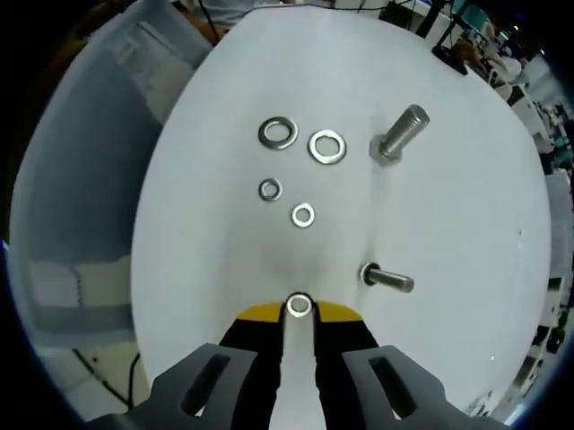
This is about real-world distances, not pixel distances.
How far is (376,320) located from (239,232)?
140 millimetres

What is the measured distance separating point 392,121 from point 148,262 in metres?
0.291

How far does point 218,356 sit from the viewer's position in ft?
0.173

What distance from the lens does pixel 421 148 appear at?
0.529 ft

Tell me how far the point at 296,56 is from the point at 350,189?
0.631 ft

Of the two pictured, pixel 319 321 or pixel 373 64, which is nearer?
pixel 319 321

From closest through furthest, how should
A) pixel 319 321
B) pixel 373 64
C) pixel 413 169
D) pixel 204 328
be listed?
pixel 319 321, pixel 204 328, pixel 413 169, pixel 373 64

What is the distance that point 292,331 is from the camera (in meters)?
0.137

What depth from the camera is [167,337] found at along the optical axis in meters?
0.133

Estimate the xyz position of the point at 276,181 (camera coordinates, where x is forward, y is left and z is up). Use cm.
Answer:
(15.3, 1.4, 3.1)

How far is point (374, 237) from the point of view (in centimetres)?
14.8

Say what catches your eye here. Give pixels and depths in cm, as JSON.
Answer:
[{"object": "small bolt", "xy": [387, 279], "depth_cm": 10.7}]

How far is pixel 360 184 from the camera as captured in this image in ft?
0.505

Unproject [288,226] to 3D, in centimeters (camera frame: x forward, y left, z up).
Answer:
(14.9, 0.4, -0.6)

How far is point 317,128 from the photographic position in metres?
0.161

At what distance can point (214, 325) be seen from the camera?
13.7 cm

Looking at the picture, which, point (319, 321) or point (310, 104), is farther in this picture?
point (310, 104)

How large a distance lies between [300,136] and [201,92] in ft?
0.457
